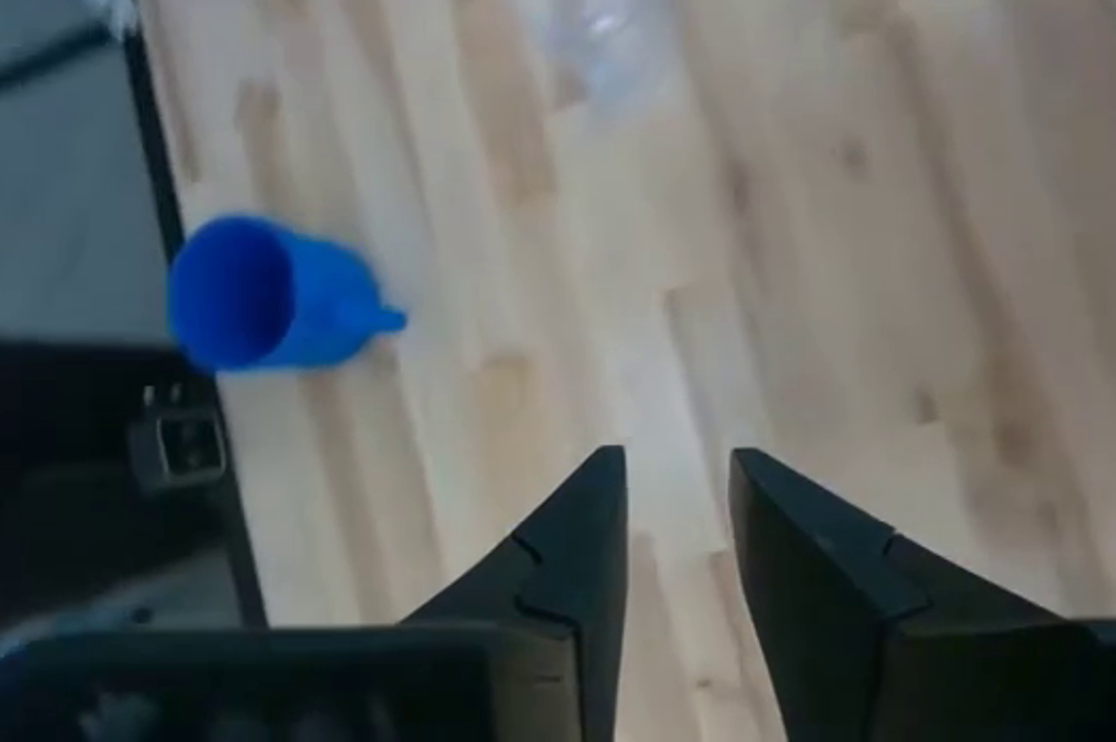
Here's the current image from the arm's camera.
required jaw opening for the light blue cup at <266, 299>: 7.6 centimetres
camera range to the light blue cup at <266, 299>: 44.3 centimetres
